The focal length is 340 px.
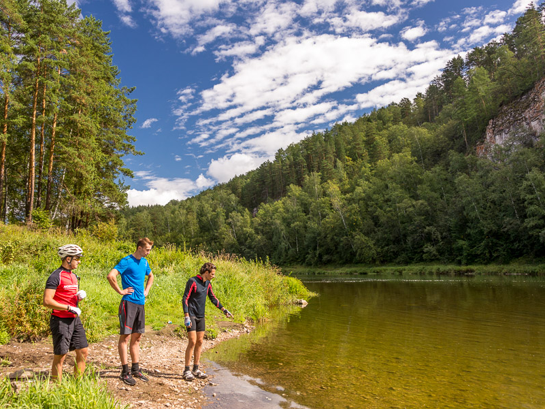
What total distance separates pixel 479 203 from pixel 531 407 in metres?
52.8

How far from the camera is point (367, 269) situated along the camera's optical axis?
185ft

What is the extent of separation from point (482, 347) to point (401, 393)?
4.34 metres

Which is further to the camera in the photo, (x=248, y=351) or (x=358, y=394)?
(x=248, y=351)

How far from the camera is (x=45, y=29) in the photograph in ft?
72.6

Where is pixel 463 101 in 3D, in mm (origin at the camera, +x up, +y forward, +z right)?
(22231, 74453, 41087)

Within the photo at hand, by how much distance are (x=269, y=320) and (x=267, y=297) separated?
2.99 metres

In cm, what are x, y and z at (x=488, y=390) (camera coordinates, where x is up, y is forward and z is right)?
(-325, 605, 377)

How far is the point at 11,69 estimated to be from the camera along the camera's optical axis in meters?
19.9

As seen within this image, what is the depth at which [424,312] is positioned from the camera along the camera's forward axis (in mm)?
14779

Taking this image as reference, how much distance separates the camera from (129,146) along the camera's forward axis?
99.0 ft

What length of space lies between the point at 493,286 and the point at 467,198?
96.9 feet

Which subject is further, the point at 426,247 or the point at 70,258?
the point at 426,247

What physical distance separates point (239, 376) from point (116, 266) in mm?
3301

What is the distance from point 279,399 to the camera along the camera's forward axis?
18.7 ft

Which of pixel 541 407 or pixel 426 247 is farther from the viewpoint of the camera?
pixel 426 247

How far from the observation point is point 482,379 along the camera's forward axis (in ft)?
21.7

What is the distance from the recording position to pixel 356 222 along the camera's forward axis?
7253 centimetres

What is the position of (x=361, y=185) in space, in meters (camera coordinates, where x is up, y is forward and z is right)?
(4.39, 79.55, 20.60)

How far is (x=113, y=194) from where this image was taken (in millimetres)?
27768

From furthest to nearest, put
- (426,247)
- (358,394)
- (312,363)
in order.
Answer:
1. (426,247)
2. (312,363)
3. (358,394)

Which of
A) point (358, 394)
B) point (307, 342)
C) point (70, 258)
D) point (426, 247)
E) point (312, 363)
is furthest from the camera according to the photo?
point (426, 247)

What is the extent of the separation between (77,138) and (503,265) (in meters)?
46.6
